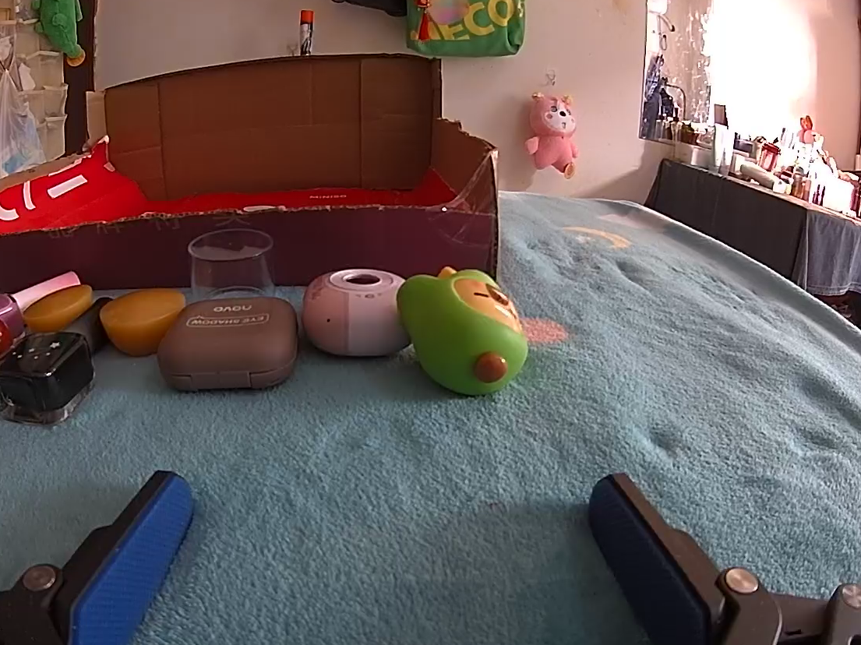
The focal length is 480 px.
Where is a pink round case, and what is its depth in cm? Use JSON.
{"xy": [348, 306], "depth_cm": 16.6}
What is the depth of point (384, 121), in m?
0.422
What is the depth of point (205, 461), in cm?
12.1
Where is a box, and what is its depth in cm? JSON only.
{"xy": [318, 131], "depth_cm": 42.6}
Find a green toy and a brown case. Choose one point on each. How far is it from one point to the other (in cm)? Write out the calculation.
Green toy: at (465, 331), depth ≈ 14.1 cm
Brown case: at (240, 341), depth ≈ 15.0 cm
Difference across the image ≈ 7.1 cm
Depth difference = 15.0 - 14.1 = 0.9 cm
Total distance = √(difference across the image² + depth difference²) = √(7.1² + 0.9²) = 7.2 cm
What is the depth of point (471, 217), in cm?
21.2
